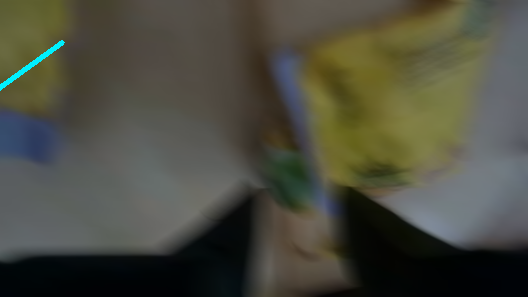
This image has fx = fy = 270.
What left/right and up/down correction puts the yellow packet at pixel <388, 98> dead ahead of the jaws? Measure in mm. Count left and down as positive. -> [-32, -40]
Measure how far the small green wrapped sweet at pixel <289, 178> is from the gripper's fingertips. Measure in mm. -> 7
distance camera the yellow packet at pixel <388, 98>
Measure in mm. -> 93
